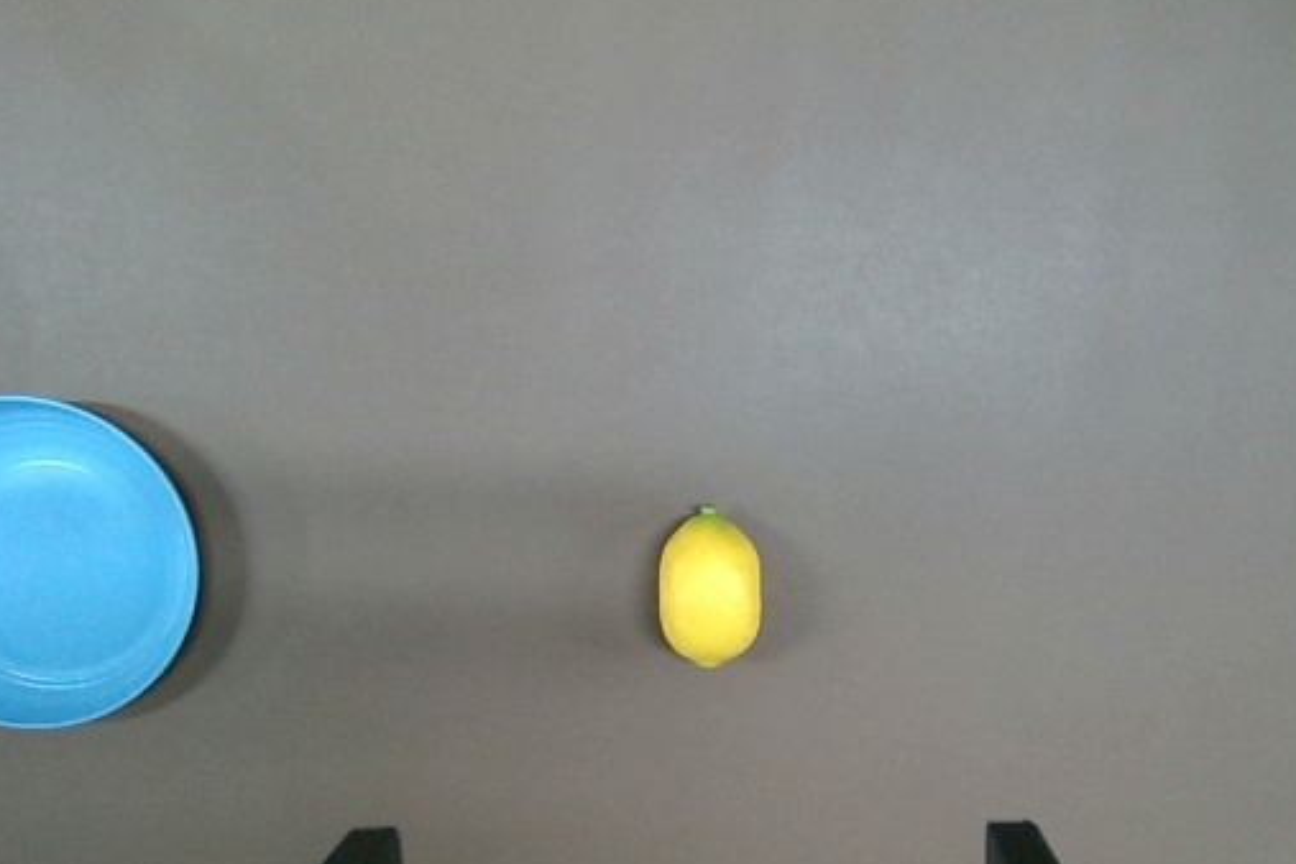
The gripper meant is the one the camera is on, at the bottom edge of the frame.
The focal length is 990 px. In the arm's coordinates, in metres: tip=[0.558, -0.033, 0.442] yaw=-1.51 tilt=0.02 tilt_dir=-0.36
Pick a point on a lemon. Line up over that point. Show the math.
Lemon: at (709, 561)
Going straight down, the gripper lands at: (732, 503)
Gap right in the image ≈ -0.014 m
Gap up in the image ≈ -0.025 m
Image right, in the arm's axes = (cos(yaw), sin(yaw)) = (cos(-1.51), sin(-1.51)) = (0.061, -0.998)
Image up, in the arm's axes = (-sin(yaw), cos(yaw)) = (0.998, 0.061)
Move = gap right * image right + gap up * image up = -0.014 * (0.061, -0.998) + (-0.025) * (0.998, 0.061) = (-0.026, 0.012) m
Target = tip + move = (0.558, -0.033) + (-0.026, 0.012) = (0.532, -0.021) m
Distance to move = sqrt((-0.026)^2 + 0.012^2) = 0.029 m
Lined up before moving (within 0.02 m)? 0.029 >= 0.02, so no
